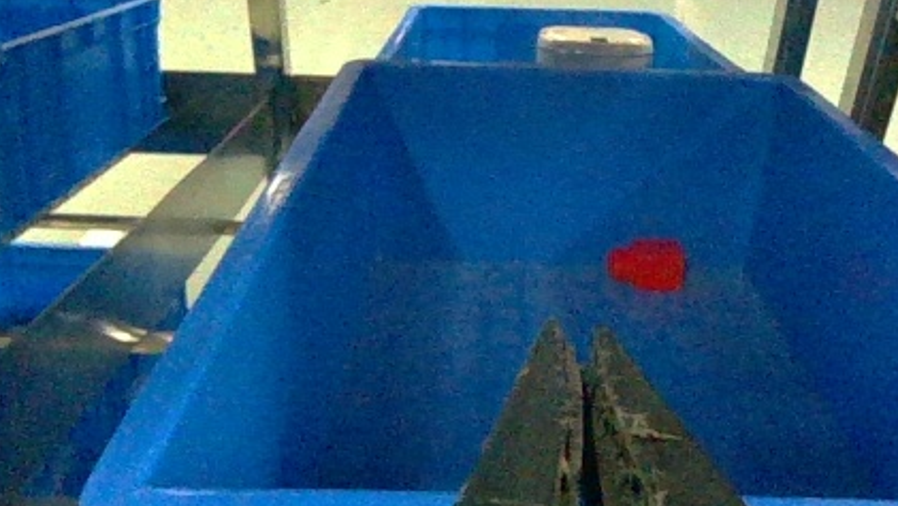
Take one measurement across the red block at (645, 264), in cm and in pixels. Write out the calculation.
True size: about 6.4 cm
Edges: (606, 260), (685, 268)
Size in the image = sqrt((685 - 606)^2 + (268 - 260)^2) = 79 px
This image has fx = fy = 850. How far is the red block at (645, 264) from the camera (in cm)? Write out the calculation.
Distance from the camera = focal length * true size / size in the image = 850 * 6.4 / 79 = 68.9 cm
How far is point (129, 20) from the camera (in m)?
0.991
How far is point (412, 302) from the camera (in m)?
0.659
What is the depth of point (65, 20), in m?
1.094
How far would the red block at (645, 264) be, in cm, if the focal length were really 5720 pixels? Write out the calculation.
Distance from the camera = focal length * true size / size in the image = 5720 * 6.4 / 79 = 463.4 cm
